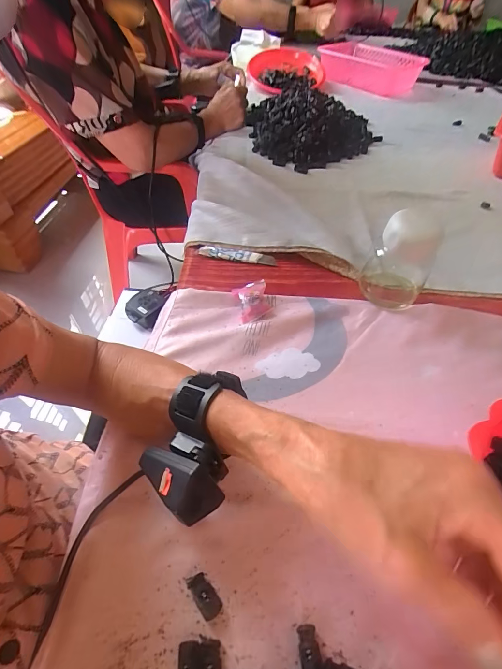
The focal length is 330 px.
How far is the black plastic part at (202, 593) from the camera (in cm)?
23.3
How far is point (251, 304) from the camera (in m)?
0.41
